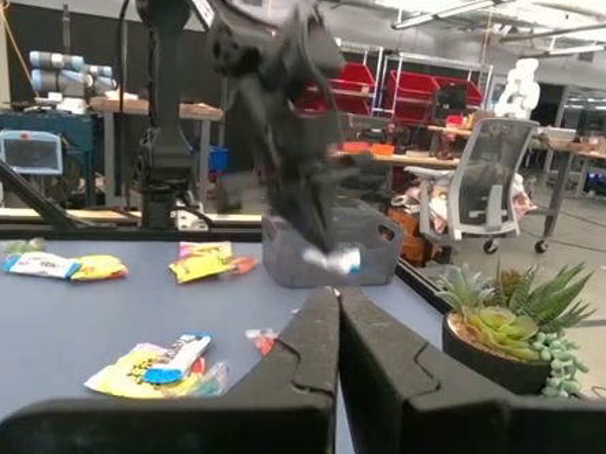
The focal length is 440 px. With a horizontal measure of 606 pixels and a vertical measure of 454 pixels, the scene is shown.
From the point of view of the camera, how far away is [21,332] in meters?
0.43

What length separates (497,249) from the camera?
11.973 feet

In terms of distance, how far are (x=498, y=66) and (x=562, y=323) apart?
18.133 ft

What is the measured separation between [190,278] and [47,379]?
0.23 m

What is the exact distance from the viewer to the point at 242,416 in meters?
0.04

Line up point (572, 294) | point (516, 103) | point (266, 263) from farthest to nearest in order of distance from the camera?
point (516, 103) → point (266, 263) → point (572, 294)

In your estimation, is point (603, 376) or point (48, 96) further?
point (48, 96)

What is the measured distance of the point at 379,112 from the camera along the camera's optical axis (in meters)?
3.98

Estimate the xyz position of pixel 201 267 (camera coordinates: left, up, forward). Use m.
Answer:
(0.139, -0.055, 0.604)

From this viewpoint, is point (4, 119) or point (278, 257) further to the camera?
point (4, 119)

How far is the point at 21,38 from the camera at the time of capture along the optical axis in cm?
372.8

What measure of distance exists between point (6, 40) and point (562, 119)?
5864 mm

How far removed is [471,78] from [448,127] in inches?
63.91

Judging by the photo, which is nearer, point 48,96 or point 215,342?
point 215,342

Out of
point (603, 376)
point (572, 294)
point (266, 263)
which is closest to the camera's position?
point (572, 294)

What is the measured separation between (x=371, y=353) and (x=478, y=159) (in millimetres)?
2456

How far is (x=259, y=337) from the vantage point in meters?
0.47

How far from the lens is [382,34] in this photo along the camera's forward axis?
16.337ft

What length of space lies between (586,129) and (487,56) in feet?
4.73

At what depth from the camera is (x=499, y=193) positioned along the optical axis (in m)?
2.42

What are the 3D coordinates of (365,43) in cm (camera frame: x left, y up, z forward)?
(-70.9, 207.9, 501.0)

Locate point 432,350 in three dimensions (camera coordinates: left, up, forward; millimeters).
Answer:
(-21, -20, 73)

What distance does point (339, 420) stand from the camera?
35.8 cm
